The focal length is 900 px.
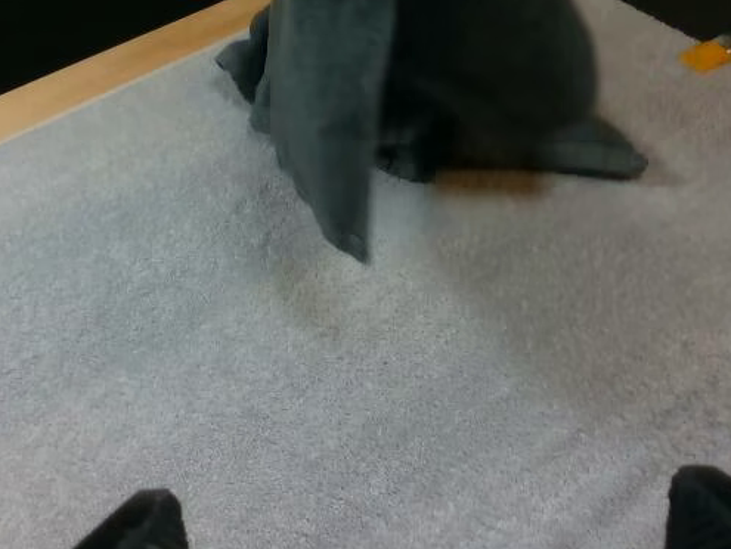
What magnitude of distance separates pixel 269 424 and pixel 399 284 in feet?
0.421

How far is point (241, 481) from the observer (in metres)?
0.470

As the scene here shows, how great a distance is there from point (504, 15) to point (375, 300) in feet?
0.603

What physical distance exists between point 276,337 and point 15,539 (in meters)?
0.177

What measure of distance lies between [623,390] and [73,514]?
30.6 cm

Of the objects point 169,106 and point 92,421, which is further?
point 169,106

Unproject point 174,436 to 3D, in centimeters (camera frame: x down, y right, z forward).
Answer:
(8.8, -10.4, 49.0)

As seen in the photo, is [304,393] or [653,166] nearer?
[304,393]

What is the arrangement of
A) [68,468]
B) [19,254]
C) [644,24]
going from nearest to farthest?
1. [68,468]
2. [19,254]
3. [644,24]

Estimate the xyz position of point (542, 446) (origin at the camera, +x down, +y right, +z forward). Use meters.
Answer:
(0.094, 0.096, 0.484)

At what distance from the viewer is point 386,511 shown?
1.501ft

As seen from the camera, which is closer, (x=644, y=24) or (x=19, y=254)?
(x=19, y=254)

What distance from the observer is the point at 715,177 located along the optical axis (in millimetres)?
634

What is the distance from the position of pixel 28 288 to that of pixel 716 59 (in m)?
0.547

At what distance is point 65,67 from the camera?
74.1 cm

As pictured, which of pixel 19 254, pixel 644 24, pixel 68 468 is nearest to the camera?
pixel 68 468

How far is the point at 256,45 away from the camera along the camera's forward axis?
675 mm

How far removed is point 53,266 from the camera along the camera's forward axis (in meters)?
0.575

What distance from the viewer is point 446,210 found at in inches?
24.08

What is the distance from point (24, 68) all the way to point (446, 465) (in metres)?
0.486

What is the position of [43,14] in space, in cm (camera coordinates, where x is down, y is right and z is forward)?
(-21.4, -26.4, 76.3)

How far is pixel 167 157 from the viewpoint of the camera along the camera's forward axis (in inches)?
25.46

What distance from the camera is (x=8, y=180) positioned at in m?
0.629
